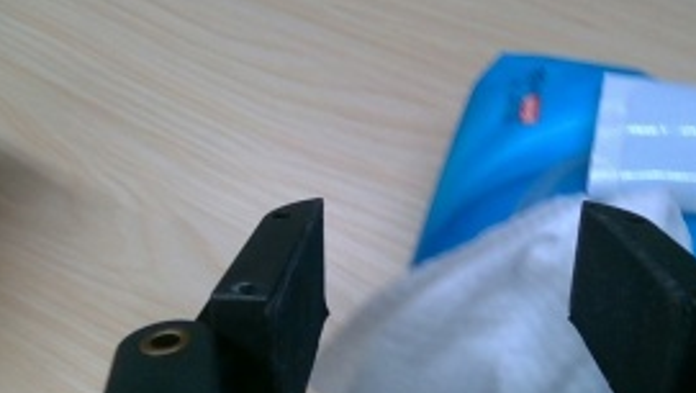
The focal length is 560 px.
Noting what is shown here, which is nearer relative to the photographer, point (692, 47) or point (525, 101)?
point (525, 101)

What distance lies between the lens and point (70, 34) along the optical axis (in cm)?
32.2

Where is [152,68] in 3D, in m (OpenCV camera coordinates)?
(-0.101, -0.067, 0.301)

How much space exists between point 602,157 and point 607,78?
29 millimetres

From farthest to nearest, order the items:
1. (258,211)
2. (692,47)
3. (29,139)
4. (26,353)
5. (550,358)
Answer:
(692,47)
(29,139)
(258,211)
(26,353)
(550,358)

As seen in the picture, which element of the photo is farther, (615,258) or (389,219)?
(389,219)

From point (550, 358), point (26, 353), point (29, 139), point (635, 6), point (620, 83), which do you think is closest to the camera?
point (550, 358)

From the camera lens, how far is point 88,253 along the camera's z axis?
229mm

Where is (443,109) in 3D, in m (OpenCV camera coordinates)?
(0.048, -0.043, 0.275)

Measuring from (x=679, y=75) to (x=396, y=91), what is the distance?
0.153 metres

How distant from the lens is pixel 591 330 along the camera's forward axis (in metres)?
0.089

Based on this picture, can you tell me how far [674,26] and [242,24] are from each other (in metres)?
0.252

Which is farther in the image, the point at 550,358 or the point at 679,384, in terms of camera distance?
the point at 550,358

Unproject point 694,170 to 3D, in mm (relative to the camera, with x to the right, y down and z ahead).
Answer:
(92, -7, 140)

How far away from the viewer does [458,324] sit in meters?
0.102

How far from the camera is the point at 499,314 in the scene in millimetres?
103

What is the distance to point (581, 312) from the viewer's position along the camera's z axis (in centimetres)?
9.3

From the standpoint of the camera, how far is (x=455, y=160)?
178 mm

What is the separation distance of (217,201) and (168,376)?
0.607 ft

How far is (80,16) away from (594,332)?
1.100ft

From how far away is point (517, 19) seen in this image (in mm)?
321

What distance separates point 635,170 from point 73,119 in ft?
0.819

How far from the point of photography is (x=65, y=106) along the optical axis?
0.285 m
